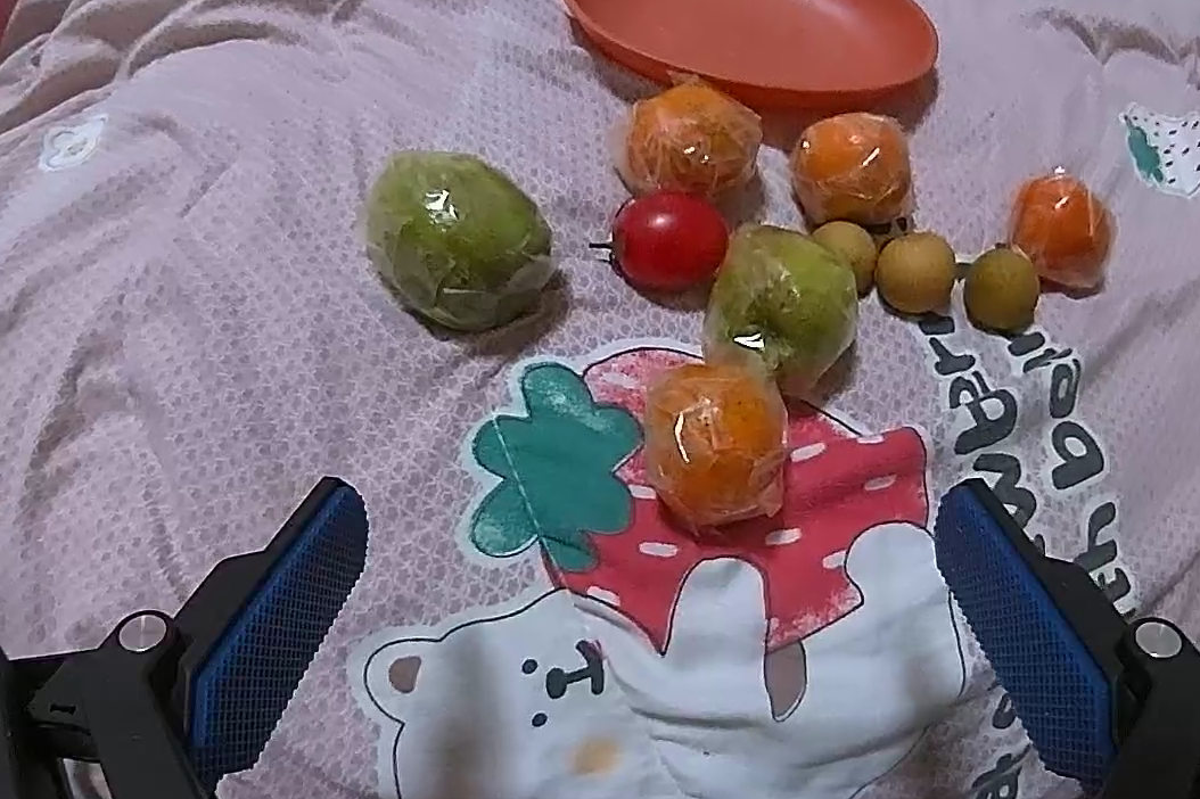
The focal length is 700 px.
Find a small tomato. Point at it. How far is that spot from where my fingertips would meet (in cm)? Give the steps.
Where the fingertips would meet: pixel (644, 481), depth ≈ 13.1 cm
Small tomato: pixel (671, 240), depth ≈ 19.6 cm
Forward = object depth - fingertip depth = 19.6 - 13.1 = 6.5 cm
Right of the fingertips ≈ 0.7 cm
Down from the fingertips ≈ -5.1 cm
Distance = √(forward² + right² + down²) = √(6.5² + 0.7² + (-5.1)²) = 8.3 cm
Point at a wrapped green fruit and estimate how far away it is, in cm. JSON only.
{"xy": [460, 240], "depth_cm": 16.8}
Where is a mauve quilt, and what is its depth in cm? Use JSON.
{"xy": [215, 50], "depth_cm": 25.0}
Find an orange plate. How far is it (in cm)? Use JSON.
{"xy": [750, 22], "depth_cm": 28.9}
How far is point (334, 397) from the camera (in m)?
0.165
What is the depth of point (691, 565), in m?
0.158
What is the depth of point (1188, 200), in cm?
24.6
